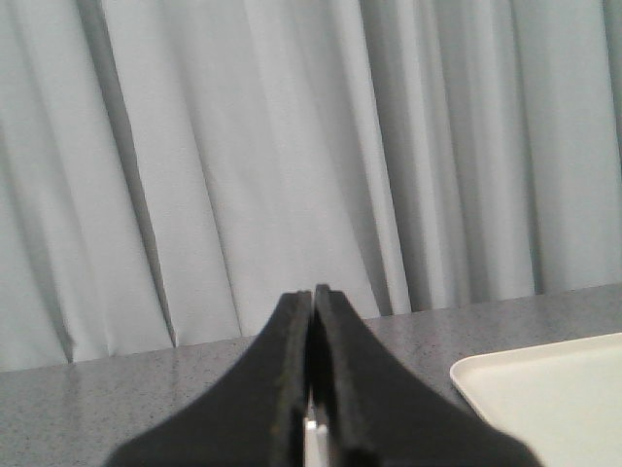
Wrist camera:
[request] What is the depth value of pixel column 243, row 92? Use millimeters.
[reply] around 642 millimeters
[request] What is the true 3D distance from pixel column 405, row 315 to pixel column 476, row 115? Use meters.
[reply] around 0.290 meters
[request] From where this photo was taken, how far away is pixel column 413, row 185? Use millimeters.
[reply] around 665 millimeters
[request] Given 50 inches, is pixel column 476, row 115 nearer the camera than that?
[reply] yep
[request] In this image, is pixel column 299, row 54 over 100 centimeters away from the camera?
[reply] nope
